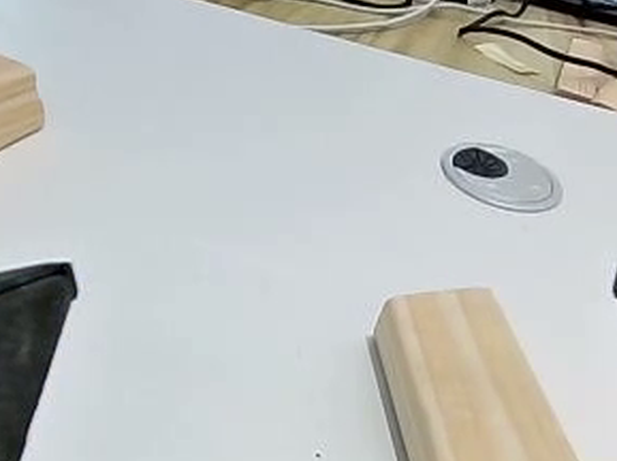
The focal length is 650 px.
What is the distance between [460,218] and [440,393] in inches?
4.68

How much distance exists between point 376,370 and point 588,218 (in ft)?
0.482

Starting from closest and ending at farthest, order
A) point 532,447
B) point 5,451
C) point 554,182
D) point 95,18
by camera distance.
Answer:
1. point 5,451
2. point 532,447
3. point 554,182
4. point 95,18

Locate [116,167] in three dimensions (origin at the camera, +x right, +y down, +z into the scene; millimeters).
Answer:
(-75, -25, 259)

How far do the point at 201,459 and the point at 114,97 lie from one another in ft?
0.628

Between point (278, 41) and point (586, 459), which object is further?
point (278, 41)

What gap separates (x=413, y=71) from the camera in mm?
389

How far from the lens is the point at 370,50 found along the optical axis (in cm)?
40.3

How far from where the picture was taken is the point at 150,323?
198mm

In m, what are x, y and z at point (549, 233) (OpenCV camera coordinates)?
(0.104, 0.001, 0.272)

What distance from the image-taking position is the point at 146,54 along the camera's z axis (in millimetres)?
345

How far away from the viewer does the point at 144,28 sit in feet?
1.215

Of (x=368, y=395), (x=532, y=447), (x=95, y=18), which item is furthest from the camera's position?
(x=95, y=18)

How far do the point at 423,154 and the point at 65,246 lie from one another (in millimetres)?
168

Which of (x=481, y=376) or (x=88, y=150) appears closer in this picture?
(x=481, y=376)

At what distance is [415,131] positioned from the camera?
327 millimetres

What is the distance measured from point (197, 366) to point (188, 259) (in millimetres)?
47

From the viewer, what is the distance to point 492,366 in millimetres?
174

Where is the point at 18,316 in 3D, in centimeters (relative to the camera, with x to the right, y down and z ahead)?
(-3.7, 1.1, 8.5)

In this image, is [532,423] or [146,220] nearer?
[532,423]

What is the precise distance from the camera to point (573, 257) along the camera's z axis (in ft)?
0.860

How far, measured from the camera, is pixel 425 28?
490mm
